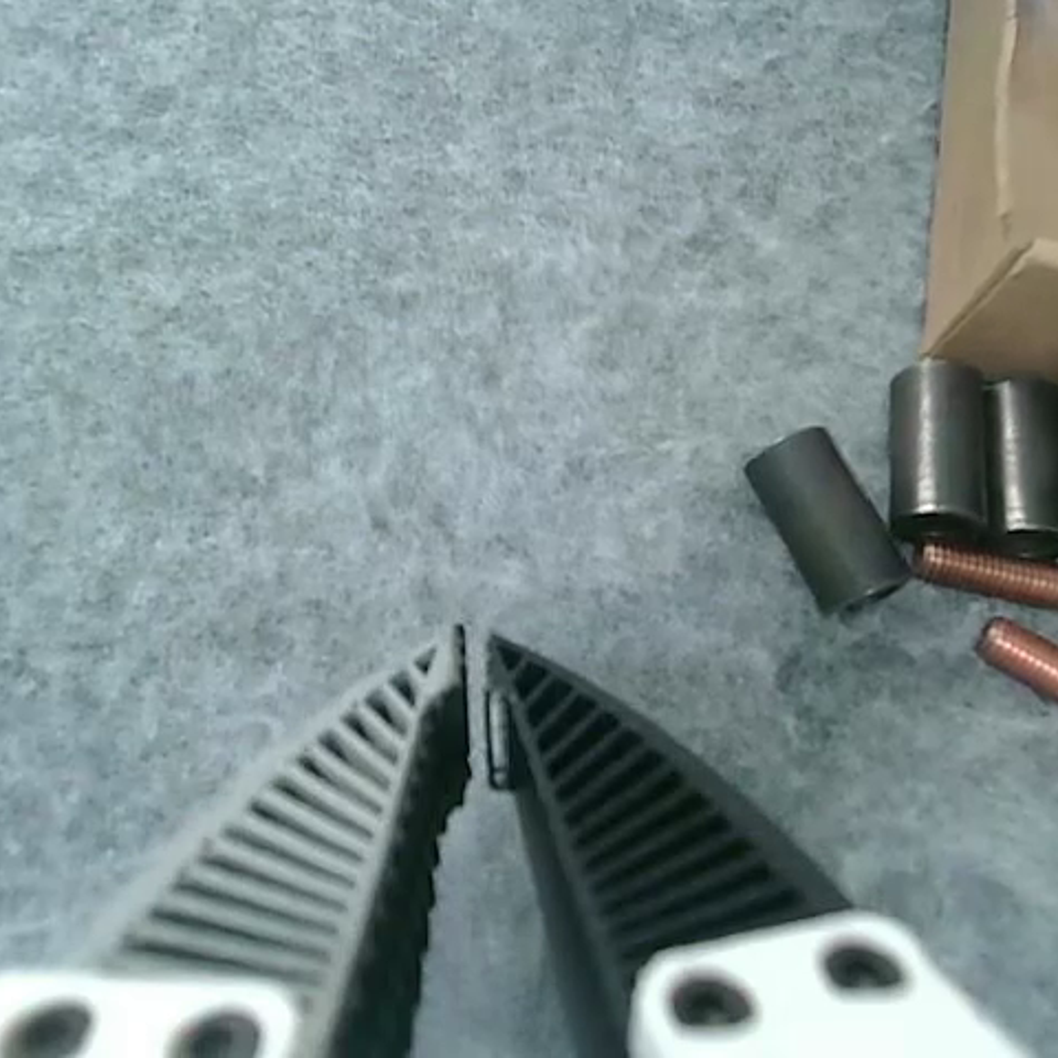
Input: What is the real-world size of the dark metal sleeve at (847, 560) at its longest?
[A] 1.2 in
[B] 0.6 in
[C] 1.8 in
[D] 0.8 in
Output: [A]
Input: Quick check: width of the dark metal sleeve at (847, 560) in inches?
Output: 0.6 in
Input: Guess how far the dark metal sleeve at (847, 560) is from the lens.
[A] 1.9 in
[B] 4.4 in
[C] 6.7 in
[D] 2.9 in
Output: [C]
